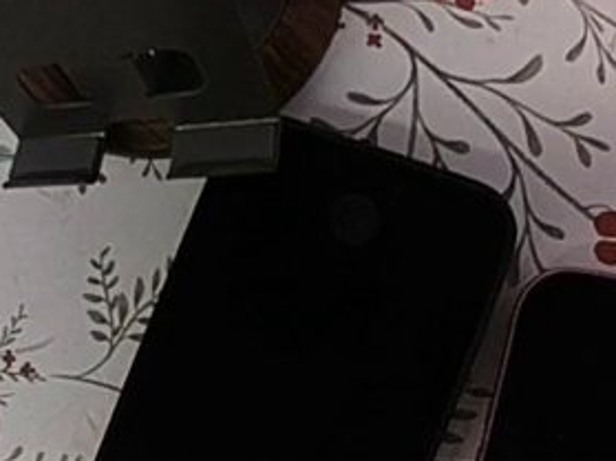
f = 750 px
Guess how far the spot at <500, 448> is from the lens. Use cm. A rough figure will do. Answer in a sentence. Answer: The spot at <500, 448> sits 15 centimeters from the camera.
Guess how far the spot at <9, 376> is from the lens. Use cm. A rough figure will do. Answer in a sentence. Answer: The spot at <9, 376> sits 18 centimeters from the camera.
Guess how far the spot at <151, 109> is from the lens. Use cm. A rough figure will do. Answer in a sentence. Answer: The spot at <151, 109> sits 16 centimeters from the camera.
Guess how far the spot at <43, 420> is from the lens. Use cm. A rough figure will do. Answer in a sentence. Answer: The spot at <43, 420> sits 18 centimeters from the camera.
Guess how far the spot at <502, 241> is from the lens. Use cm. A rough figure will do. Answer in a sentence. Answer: The spot at <502, 241> sits 16 centimeters from the camera.
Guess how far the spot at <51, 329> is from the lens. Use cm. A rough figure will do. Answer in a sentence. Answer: The spot at <51, 329> sits 18 centimeters from the camera.
